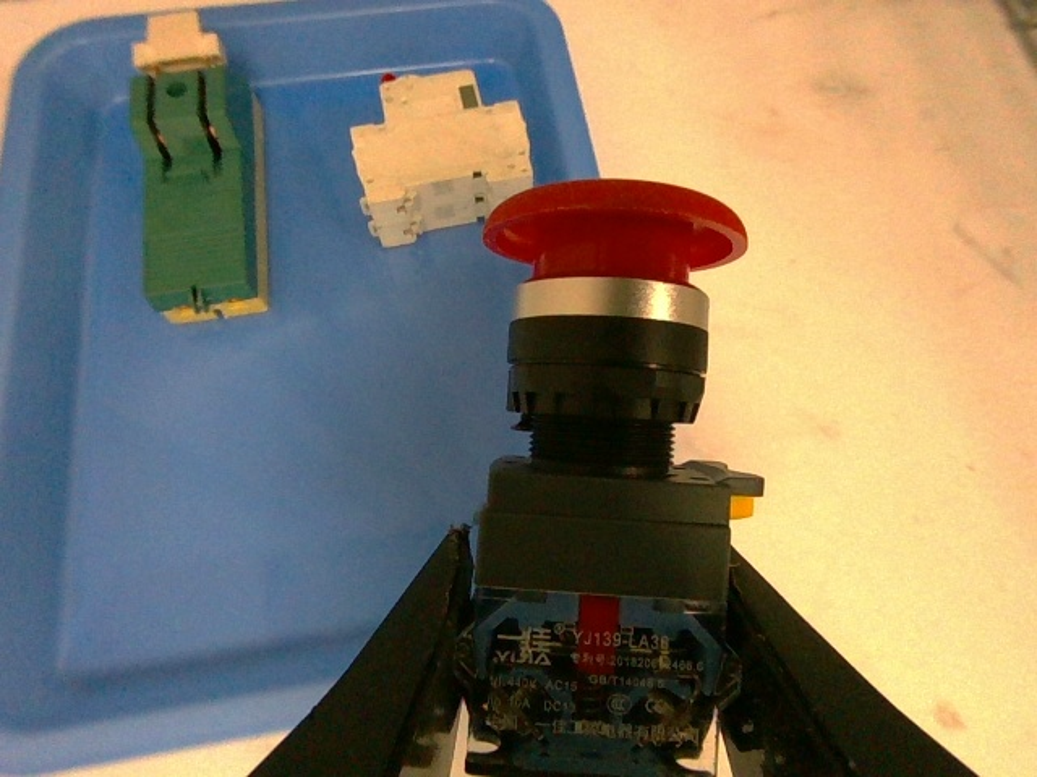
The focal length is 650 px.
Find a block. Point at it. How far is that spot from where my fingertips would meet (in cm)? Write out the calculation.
Where the fingertips would meet: at (574, 534), depth ≈ 10.2 cm
Block: at (200, 185), depth ≈ 27.6 cm
Forward = object depth - fingertip depth = 27.6 - 10.2 = 17.4 cm
Right of the fingertips ≈ -14.6 cm
Down from the fingertips ≈ -11.3 cm
Total distance = √(forward² + right² + down²) = √(17.4² + (-14.6)² + (-11.3)²) = 25.4 cm
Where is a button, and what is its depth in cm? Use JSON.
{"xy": [608, 439], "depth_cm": 8.4}
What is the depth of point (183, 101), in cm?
27.3
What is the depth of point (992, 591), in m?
0.264
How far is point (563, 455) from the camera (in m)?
0.086
